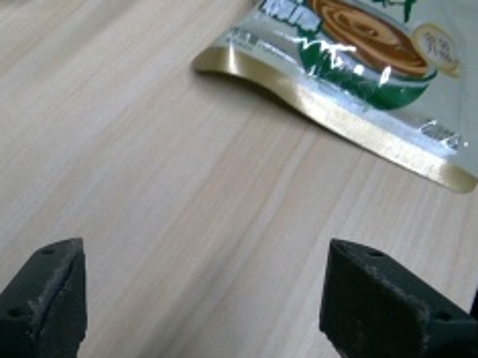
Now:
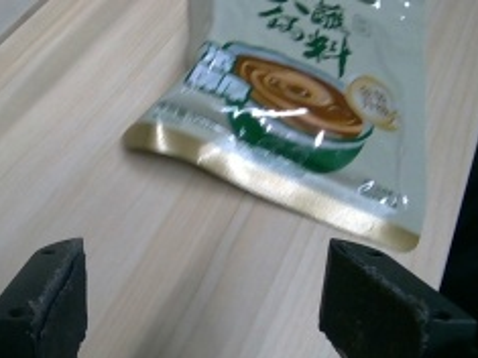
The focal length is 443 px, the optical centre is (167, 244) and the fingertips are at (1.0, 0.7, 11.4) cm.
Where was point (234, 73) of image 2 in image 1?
[306, 5]
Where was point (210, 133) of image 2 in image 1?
[280, 61]
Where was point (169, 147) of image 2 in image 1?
[240, 71]
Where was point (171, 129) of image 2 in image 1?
[243, 54]
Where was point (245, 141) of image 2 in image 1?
[313, 72]
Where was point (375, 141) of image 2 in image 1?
[438, 84]
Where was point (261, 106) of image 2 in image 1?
[331, 39]
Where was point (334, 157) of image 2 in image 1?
[399, 94]
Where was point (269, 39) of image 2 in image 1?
out of view
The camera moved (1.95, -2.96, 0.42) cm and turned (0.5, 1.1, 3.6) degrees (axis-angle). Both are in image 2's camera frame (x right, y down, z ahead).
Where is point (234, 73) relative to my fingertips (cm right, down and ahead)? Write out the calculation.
In image 1: (306, 5)
Lens distortion: small
Corrected for the turn = (306, 5) rotated by (-0.5, -1.1, -3.6) degrees = (281, 3)
Disparity in y = 3 - 73 = -70 px
Pixels from centre = 3 - 244 = -241 px
Depth = (focal length · move down - pixels from centre · move ahead) / disparity = (443 · (-2.96) - (-241) · 0.42) / (-70) = (-1311.28 - (-101.22)) / (-70) = -1210.06 / (-70) = 17.3 cm
Right of the camera = (x - centre x) · depth / focal length = (234 - 167) · 17.3 / 443 = 2.6 cm
Down from the camera = (y - centre y) · depth / focal length = (73 - 244) · 17.3 / 443 = -6.7 cm
Offset = (right, down, depth) - fingertips = (2.6, -6.7, 17.3) - (1.0, 0.7, 11.4) = (1.6, -7.4, 5.9) cm
Between the fingers? no
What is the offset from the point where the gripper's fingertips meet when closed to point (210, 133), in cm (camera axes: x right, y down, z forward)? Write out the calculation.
In image 1: (280, 61)
Lens distortion: small
Corrected for the turn = (280, 61) rotated by (-0.5, -1.1, -3.6) degrees = (259, 60)
Disparity in y = 60 - 133 = -73 px
Pixels from centre = 60 - 244 = -184 px
Depth = (focal length · move down - pixels from centre · move ahead) / disparity = (443 · (-2.96) - (-184) · 0.42) / (-73) = (-1311.28 - (-77.28)) / (-73) = -1234 / (-73) = 16.9 cm
Right of the camera = (x - centre x) · depth / focal length = (210 - 167) · 16.9 / 443 = 1.6 cm
Down from the camera = (y - centre y) · depth / focal length = (133 - 244) · 16.9 / 443 = -4.2 cm
Offset = (right, down, depth) - fingertips = (1.6, -4.2, 16.9) - (1.0, 0.7, 11.4) = (0.6, -4.9, 5.5) cm
Between the fingers? no
